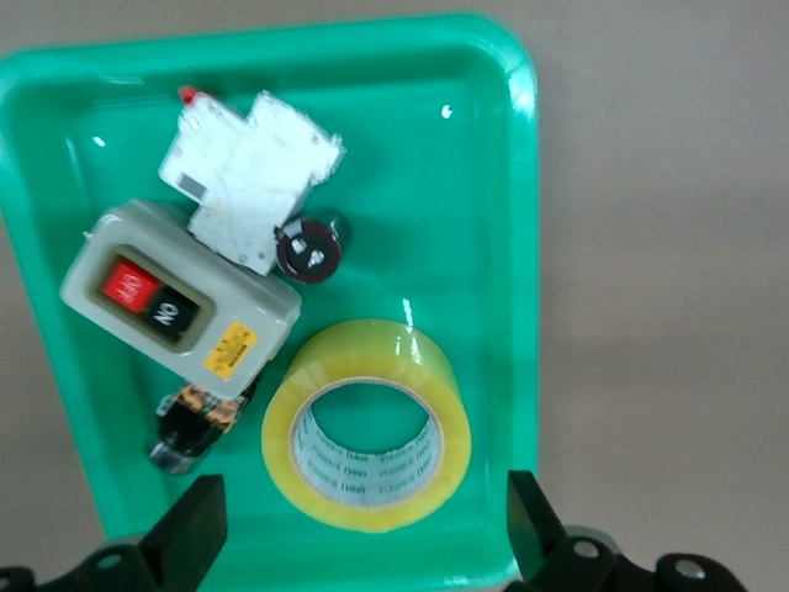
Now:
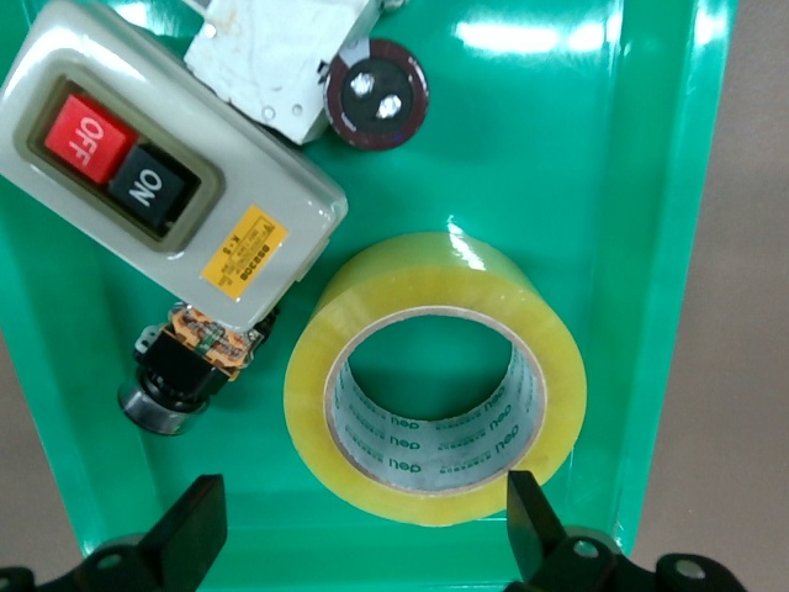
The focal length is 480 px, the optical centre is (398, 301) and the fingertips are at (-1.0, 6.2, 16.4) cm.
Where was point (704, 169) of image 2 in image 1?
[535, 280]
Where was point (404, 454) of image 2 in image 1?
[354, 480]
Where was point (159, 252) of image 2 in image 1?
[175, 352]
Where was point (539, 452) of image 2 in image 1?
[443, 474]
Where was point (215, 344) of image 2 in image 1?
[213, 408]
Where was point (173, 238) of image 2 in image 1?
[183, 343]
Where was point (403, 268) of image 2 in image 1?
[343, 349]
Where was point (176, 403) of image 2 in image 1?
[187, 451]
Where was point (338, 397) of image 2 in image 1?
[302, 440]
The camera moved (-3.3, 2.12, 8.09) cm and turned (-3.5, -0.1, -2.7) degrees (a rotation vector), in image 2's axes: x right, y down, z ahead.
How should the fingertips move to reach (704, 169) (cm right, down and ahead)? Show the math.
In image 1: (535, 280)
Lens distortion: small
With the camera's turn undone = (535, 280) rotated by (3.5, 0.1, 2.7) degrees = (538, 257)
Disparity in x = 538 - 704 = -166 px
Pixels from centre = 538 - 398 = 140 px
Depth = (focal length · move right - pixels from centre · move ahead) / disparity = (480 · (-3.3) - 140 · 8.09) / (-166) = (-1584 - 1132.6) / (-166) = -2716.6 / (-166) = 16.4 cm
Right of the camera = (x - centre x) · depth / focal length = (704 - 398) · 16.4 / 480 = 10.5 cm
Down from the camera = (y - centre y) · depth / focal length = (169 - 301) · 16.4 / 480 = -4.5 cm
Offset = (right, down, depth) - fingertips = (10.5, -4.5, 16.4) - (-1.0, 6.2, 16.4) = (11.5, -10.7, 0.0) cm
Is that point where the fingertips would close? no
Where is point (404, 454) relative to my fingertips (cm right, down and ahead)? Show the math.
In image 1: (354, 480)
Lens distortion: small
With the camera's turn undone = (354, 480) rotated by (3.5, 0.1, 2.7) degrees = (348, 445)
Disparity in x = 348 - 404 = -56 px
Pixels from centre = 348 - 398 = -50 px
Depth = (focal length · move right - pixels from centre · move ahead) / disparity = (480 · (-3.3) - (-50) · 8.09) / (-56) = (-1584 - (-404.5)) / (-56) = -1179.5 / (-56) = 21.1 cm
Right of the camera = (x - centre x) · depth / focal length = (404 - 398) · 21.1 / 480 = 0.3 cm
Down from the camera = (y - centre y) · depth / focal length = (454 - 301) · 21.1 / 480 = 6.7 cm
Offset = (right, down, depth) - fingertips = (0.3, 6.7, 21.1) - (-1.0, 6.2, 16.4) = (1.3, 0.5, 4.7) cm
Is that point where the fingertips would close? no
